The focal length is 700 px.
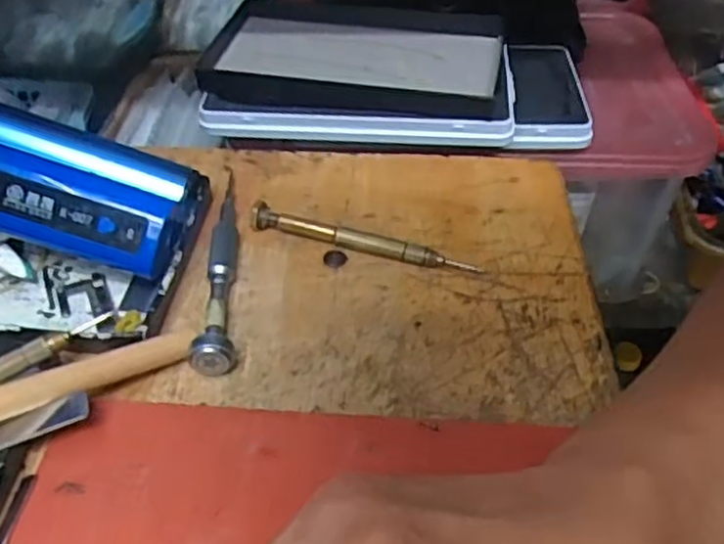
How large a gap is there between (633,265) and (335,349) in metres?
0.301

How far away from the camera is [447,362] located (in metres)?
0.287

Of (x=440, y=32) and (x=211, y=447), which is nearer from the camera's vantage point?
(x=211, y=447)

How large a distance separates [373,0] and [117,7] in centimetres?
33.0

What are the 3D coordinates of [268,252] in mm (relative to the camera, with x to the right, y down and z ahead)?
(-43, -9, 327)

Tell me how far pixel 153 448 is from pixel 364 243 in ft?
0.432

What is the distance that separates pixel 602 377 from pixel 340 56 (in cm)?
25.0

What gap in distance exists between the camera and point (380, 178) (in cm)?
36.9

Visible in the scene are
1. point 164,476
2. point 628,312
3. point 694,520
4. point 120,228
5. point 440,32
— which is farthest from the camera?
point 628,312

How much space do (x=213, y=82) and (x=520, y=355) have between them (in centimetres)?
23.8

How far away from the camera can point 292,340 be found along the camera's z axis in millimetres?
294

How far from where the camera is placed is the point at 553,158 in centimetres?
42.4

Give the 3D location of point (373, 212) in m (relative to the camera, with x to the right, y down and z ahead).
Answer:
(0.006, -0.029, 0.348)

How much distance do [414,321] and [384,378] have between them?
32 mm

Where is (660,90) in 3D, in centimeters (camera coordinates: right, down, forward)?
(20.6, -12.5, 48.5)

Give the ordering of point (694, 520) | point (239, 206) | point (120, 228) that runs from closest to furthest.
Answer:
point (694, 520), point (120, 228), point (239, 206)

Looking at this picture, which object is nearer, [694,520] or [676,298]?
[694,520]

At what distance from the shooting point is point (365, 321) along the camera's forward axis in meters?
0.301

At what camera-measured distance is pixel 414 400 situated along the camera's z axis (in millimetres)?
275

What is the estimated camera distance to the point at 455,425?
0.853 feet

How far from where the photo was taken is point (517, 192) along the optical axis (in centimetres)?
36.0

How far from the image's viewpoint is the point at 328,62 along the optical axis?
421mm

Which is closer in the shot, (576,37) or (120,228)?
(120,228)
